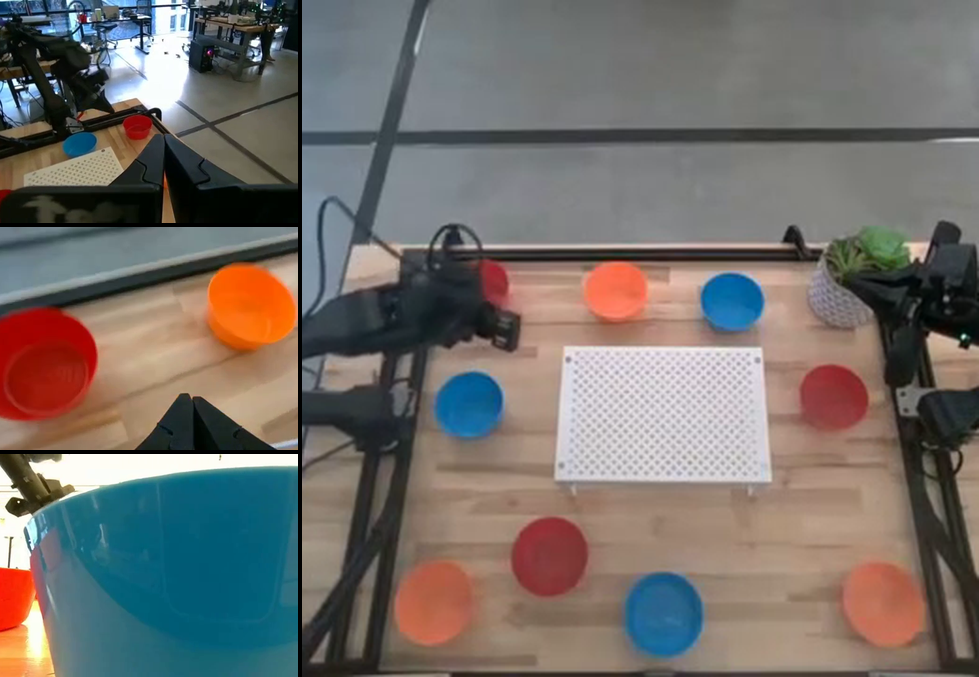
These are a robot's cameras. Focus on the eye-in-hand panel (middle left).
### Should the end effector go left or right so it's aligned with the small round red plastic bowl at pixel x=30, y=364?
left

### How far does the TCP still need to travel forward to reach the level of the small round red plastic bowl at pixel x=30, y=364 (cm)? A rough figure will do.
about 17 centimeters

